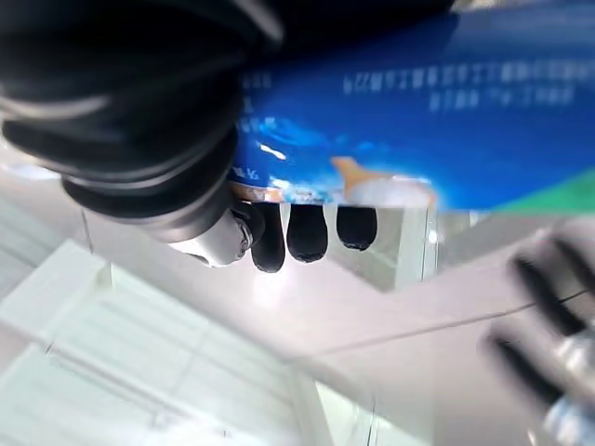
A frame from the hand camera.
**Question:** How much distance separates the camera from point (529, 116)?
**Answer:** approximately 6.2 centimeters

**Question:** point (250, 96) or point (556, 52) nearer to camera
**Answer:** point (556, 52)

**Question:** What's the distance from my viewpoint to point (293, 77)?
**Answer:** approximately 7.3 centimeters

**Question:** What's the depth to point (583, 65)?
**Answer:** approximately 5.7 centimeters

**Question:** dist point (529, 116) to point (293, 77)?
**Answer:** approximately 5.2 centimeters

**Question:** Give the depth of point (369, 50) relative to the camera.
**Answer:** approximately 6.6 centimeters

